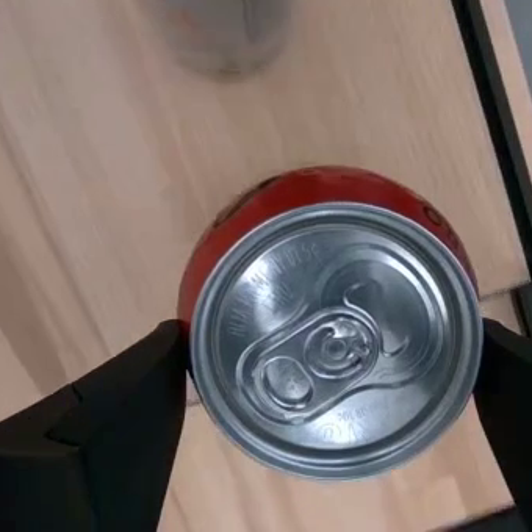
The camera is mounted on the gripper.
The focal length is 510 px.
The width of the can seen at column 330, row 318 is 55 millimeters.
